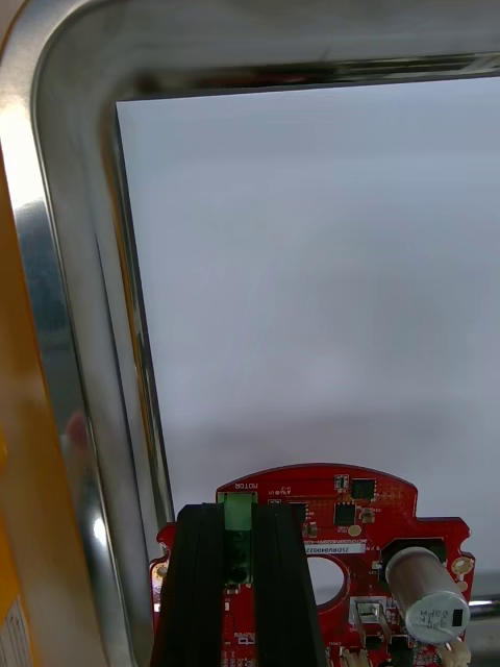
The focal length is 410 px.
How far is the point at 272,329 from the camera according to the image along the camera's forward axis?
0.148 metres

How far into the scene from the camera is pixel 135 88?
12.3 cm

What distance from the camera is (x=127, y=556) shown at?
145mm

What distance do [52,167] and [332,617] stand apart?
152 mm

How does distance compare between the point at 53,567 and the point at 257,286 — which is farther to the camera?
the point at 53,567

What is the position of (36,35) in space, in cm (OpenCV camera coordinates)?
(-4.9, -6.9, 9.7)

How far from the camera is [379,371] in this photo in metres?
0.154

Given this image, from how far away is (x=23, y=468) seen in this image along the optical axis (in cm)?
15.9

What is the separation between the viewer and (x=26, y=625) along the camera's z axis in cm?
17.7

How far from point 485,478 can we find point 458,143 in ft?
0.434

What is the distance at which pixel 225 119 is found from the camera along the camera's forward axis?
13.0 centimetres

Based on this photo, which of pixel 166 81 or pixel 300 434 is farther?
pixel 300 434

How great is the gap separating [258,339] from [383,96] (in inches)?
3.53

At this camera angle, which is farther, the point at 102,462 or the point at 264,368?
the point at 264,368

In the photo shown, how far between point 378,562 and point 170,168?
0.138 meters

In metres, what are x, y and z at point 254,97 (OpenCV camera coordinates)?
(0.005, -0.071, 0.129)

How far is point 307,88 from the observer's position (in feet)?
0.420

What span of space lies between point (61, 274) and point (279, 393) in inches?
3.40

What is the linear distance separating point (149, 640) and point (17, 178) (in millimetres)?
171

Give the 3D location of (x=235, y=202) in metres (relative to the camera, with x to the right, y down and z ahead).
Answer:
(-0.001, -0.040, 0.136)

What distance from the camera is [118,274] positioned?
13.3cm

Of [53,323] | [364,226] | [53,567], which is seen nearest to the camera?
[53,323]

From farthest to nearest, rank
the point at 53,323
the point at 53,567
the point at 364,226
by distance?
the point at 53,567
the point at 364,226
the point at 53,323
